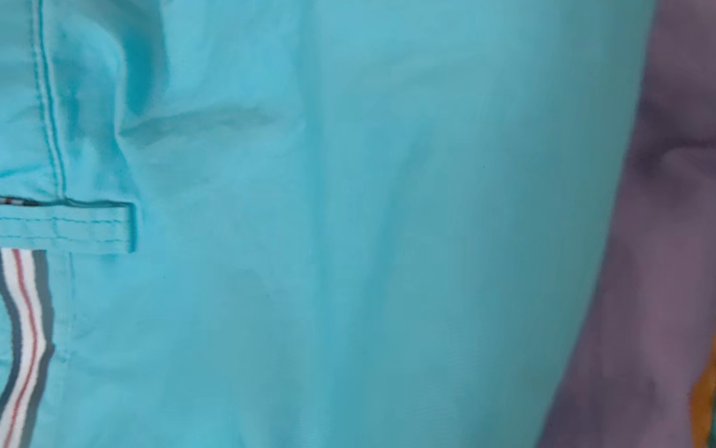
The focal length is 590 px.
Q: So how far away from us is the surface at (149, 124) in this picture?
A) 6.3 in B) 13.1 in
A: A
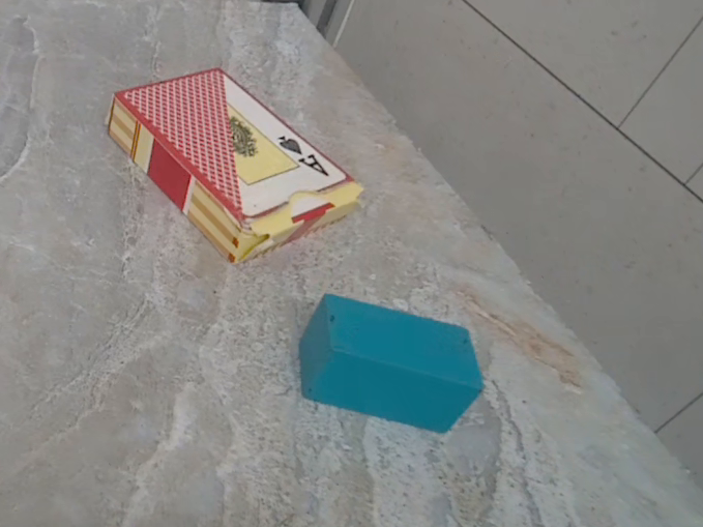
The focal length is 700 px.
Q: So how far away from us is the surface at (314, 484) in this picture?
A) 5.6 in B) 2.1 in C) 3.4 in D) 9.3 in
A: D
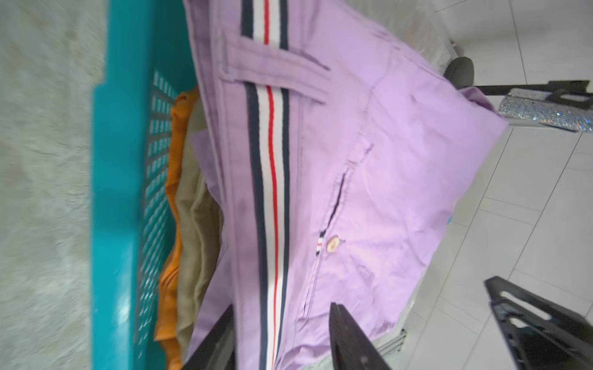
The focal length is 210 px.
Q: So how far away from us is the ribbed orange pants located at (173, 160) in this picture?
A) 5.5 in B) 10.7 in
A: A
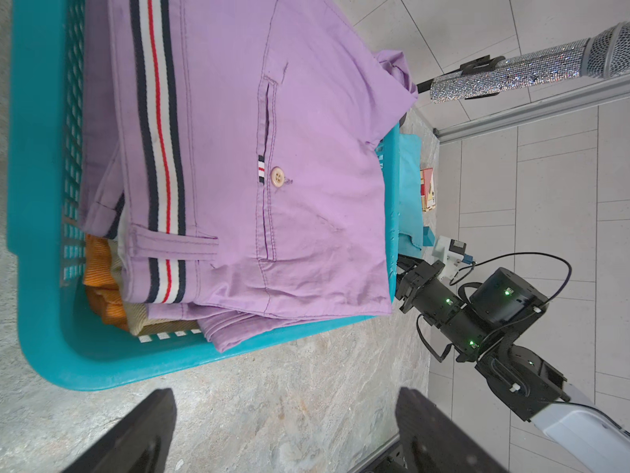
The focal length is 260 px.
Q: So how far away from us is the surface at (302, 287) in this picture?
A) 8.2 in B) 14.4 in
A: A
